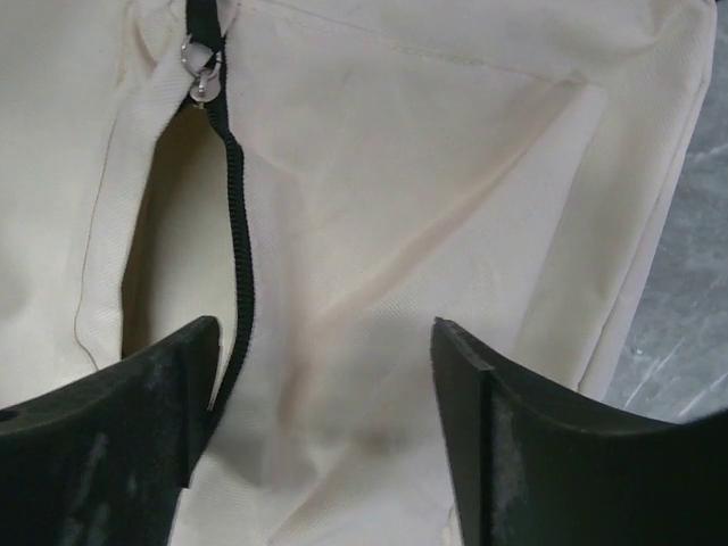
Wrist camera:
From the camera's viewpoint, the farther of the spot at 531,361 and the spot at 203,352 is the spot at 531,361.
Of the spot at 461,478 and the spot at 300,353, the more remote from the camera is the spot at 300,353.
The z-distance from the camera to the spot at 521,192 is 17.5cm.
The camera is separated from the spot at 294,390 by 16.9cm.
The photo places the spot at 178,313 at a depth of 18.2cm.
